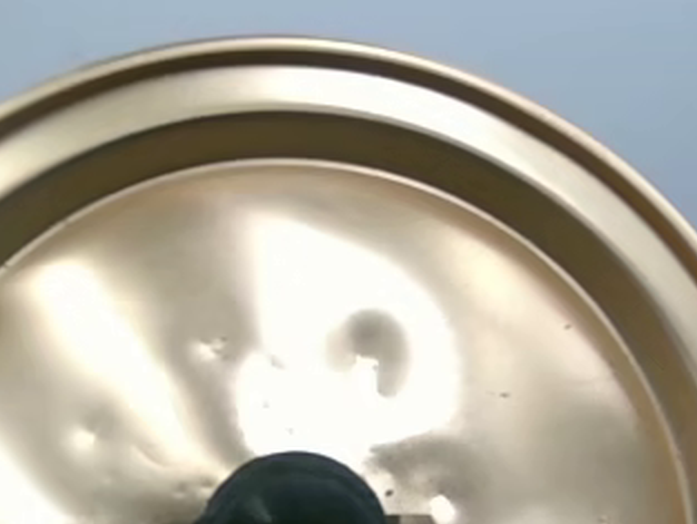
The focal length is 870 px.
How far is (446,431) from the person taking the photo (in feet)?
0.480

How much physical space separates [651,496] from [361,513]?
0.060 m

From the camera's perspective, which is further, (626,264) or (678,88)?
(678,88)

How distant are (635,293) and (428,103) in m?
0.050

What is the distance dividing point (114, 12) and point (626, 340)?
0.261 m

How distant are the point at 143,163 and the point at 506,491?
85mm

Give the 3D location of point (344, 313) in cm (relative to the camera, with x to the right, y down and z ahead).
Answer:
(-0.1, 0.9, 15.1)

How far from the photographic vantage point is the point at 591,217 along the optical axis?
15.2 cm

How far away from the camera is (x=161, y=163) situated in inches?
6.19

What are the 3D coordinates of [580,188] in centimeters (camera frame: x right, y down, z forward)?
(4.1, -1.3, 15.4)

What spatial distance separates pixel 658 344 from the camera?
149 mm

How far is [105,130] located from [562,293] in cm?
8.5

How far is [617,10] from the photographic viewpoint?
0.432m

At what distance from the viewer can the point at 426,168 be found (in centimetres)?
15.8

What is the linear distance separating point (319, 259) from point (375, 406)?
0.090ft

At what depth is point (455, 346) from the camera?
150 mm

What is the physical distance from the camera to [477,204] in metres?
0.159

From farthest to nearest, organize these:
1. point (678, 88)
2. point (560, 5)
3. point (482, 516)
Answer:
point (678, 88)
point (560, 5)
point (482, 516)

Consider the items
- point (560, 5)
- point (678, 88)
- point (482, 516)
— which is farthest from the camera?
point (678, 88)

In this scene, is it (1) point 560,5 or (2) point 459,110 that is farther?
(1) point 560,5

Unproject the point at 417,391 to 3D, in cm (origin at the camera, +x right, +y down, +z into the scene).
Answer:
(1.2, 2.2, 14.8)

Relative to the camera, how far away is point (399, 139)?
0.513 feet

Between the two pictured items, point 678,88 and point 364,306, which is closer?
point 364,306
